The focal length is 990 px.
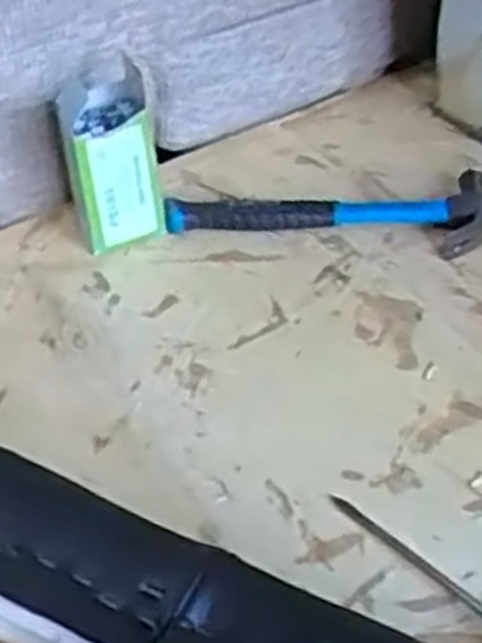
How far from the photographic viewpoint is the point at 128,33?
0.776 meters

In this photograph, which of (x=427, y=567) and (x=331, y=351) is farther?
(x=331, y=351)

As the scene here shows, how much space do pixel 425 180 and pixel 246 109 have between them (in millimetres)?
181

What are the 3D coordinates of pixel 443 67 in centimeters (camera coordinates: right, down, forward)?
(18.8, -23.5, 89.8)

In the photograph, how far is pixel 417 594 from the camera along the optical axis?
21.86 inches

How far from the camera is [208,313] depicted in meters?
0.732

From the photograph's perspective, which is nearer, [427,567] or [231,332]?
[427,567]

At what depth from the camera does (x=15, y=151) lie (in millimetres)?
807

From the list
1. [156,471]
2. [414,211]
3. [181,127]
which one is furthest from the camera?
[181,127]

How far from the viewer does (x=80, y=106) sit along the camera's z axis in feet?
2.393

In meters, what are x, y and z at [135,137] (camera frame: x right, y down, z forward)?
(-0.079, -0.136, 0.734)

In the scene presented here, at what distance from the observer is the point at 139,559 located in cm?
47.3

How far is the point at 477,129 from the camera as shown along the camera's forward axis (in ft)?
2.910

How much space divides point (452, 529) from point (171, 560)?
0.192m

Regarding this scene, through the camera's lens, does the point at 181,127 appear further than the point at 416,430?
Yes

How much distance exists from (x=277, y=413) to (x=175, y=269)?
172 mm

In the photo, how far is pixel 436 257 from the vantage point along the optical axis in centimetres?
76.2

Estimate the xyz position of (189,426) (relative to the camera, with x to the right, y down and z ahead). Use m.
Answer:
(-0.033, 0.067, 0.656)

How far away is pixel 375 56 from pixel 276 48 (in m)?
0.124

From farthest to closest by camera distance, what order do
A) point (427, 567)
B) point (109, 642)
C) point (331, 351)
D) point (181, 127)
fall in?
point (181, 127)
point (331, 351)
point (427, 567)
point (109, 642)

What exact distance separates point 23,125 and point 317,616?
49.2 cm

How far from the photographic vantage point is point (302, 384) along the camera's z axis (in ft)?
2.240

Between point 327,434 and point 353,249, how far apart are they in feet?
0.624
